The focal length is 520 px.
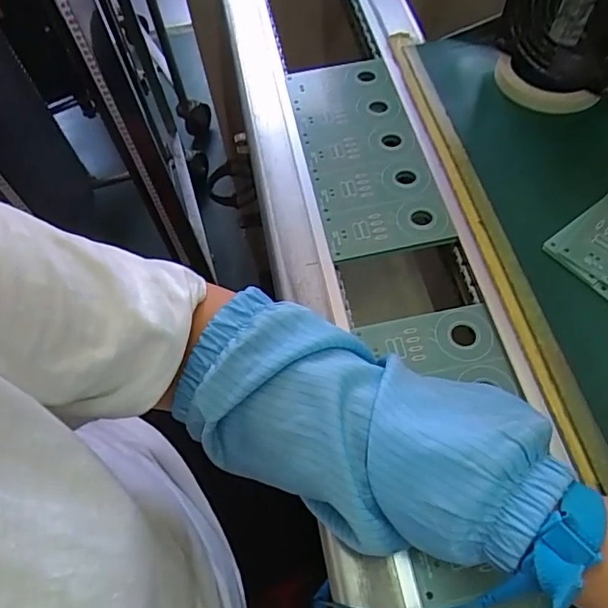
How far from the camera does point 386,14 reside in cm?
84.4

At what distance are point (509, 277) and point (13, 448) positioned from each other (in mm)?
333

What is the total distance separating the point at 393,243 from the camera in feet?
1.33

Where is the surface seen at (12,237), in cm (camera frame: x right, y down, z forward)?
(-12.9, -2.9, 22.7)

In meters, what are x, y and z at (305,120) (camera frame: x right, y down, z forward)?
(0.001, -0.170, 0.481)

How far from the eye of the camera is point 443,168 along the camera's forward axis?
43.9 cm

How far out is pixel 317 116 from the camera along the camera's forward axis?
0.49m

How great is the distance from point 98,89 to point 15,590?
640 millimetres

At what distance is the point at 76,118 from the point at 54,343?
1.35 metres

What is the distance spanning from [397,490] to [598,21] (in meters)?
0.43

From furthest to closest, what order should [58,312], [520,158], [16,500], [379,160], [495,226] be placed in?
1. [520,158]
2. [379,160]
3. [495,226]
4. [58,312]
5. [16,500]

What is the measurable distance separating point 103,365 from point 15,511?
7.4 centimetres

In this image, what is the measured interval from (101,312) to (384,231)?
9.32 inches

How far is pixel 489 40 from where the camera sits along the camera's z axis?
54.8 centimetres

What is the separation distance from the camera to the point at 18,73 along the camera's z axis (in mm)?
923

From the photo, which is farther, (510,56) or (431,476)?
(510,56)

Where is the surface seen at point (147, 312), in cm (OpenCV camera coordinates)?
(-8.1, 0.4, 26.5)

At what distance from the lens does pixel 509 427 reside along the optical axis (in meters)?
0.25

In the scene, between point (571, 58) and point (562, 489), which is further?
point (571, 58)

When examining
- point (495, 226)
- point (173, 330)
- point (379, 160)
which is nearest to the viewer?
point (173, 330)

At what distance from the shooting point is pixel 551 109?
49.4 centimetres

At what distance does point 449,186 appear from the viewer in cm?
43.0

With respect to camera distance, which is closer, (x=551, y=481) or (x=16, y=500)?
(x=16, y=500)
